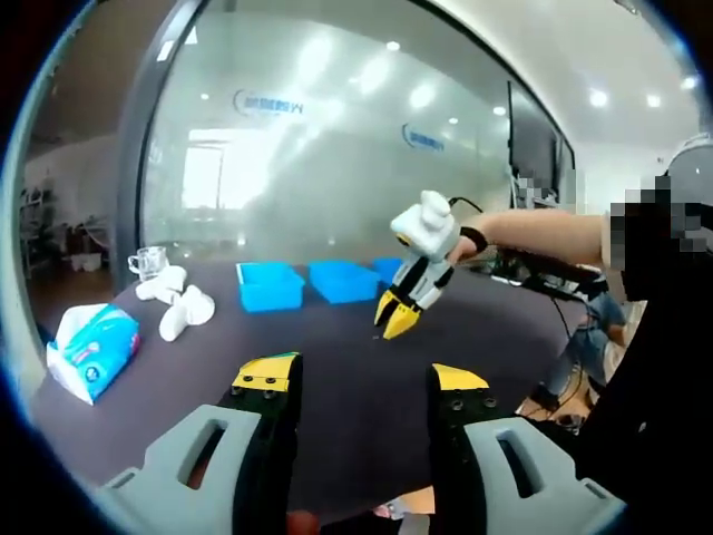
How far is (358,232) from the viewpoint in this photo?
0.859 m

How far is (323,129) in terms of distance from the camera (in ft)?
2.326

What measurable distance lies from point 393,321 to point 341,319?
0.384 ft

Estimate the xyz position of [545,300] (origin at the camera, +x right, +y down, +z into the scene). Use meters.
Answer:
(0.533, 0.127, 0.534)

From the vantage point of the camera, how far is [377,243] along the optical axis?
909 mm

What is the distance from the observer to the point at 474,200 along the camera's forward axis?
114.6 cm

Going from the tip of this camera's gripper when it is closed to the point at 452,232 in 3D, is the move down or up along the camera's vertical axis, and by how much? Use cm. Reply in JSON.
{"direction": "up", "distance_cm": 8.3}

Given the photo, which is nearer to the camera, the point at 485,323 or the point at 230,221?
the point at 485,323

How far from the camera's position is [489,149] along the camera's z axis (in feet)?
3.772

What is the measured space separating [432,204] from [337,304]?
276 millimetres

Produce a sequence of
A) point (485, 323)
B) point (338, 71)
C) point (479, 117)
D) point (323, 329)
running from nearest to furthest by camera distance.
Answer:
point (323, 329) → point (485, 323) → point (338, 71) → point (479, 117)

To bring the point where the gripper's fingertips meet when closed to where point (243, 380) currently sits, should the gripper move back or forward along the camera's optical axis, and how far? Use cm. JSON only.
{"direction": "back", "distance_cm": 5.6}

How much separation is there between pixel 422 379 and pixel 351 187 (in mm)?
691

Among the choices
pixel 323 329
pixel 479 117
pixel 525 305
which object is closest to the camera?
pixel 323 329

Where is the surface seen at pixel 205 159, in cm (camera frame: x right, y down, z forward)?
(-47.7, -29.4, 55.4)

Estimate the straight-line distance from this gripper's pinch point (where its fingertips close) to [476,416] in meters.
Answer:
0.076

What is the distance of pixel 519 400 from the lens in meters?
0.189

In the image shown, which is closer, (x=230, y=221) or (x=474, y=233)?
(x=474, y=233)

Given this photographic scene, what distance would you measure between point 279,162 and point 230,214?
22.3 centimetres

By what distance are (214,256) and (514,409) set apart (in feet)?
2.614

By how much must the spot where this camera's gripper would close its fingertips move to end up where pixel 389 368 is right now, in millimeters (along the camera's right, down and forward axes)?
(35, 86, 143)

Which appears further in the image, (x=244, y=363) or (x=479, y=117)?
(x=479, y=117)

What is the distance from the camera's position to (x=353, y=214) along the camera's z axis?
2.742ft

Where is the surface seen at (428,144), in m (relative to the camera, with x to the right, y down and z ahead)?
(0.285, -0.495, 0.929)

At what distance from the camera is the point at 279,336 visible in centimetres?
31.6

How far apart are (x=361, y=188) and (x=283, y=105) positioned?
0.409 metres

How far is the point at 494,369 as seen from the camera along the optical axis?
0.256 m
